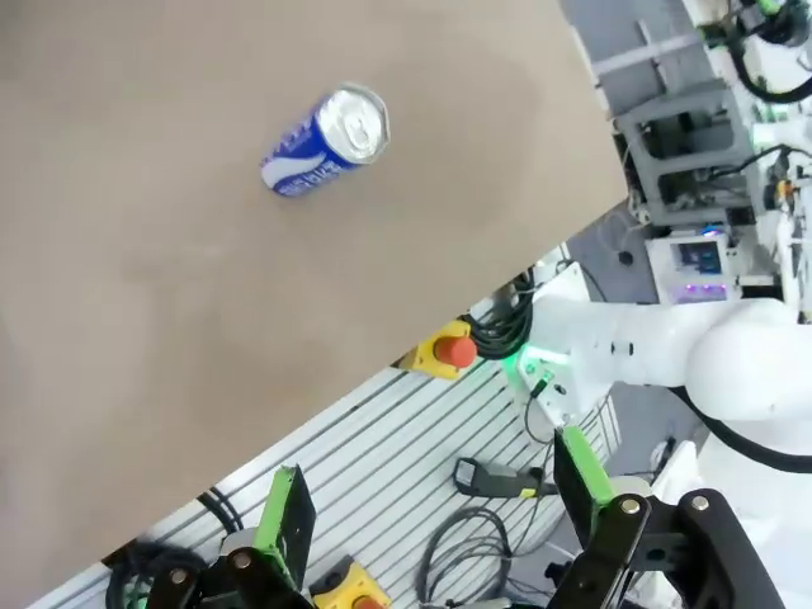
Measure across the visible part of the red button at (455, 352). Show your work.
Real size: about 5.1 cm
Edges: (434, 352), (476, 352)
Size in pixels = 476 - 434 = 42 px
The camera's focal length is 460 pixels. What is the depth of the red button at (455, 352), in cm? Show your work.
Distance from the camera = focal length * real size / size in pixels = 460 * 5.1 / 42 = 55.9 cm
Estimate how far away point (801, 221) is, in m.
1.74
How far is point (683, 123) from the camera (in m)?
2.19
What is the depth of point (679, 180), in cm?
233.8
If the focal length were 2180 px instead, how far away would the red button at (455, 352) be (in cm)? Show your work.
Distance from the camera = focal length * real size / size in pixels = 2180 * 5.1 / 42 = 264.7 cm
